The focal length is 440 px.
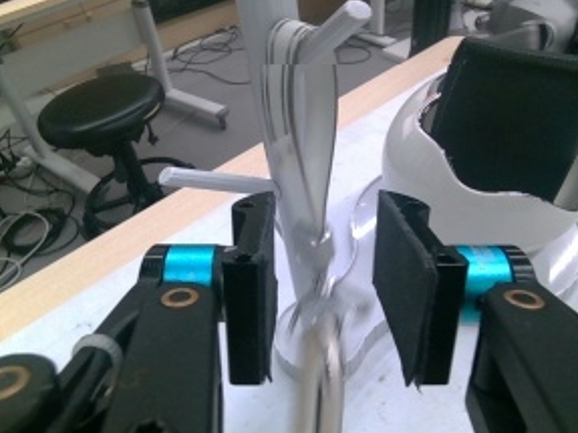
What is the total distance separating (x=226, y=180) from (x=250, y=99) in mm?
1803

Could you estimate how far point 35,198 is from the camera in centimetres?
154.7

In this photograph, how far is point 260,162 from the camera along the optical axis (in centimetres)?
47.4

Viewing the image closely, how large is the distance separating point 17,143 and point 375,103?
173.1cm

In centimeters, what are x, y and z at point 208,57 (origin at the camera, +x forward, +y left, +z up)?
(230.9, 42.4, 83.5)

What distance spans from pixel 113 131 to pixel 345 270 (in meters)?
0.869

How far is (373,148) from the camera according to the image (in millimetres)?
444

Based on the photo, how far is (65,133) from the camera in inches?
39.38

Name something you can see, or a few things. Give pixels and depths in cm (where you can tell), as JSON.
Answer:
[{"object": "blurred metal ring", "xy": [319, 397]}, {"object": "limp white strap", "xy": [301, 152], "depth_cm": 16.0}]

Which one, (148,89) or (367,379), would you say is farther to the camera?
(148,89)

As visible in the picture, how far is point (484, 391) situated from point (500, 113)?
21.6 cm

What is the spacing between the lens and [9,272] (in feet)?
4.194

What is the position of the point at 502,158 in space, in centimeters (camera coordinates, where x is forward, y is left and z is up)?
(26.9, -13.1, 3.6)

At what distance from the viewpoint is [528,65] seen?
236mm

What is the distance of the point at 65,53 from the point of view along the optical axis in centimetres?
159.7

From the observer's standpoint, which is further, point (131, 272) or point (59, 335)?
point (131, 272)

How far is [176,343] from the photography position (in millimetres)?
62

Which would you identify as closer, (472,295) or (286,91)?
(472,295)
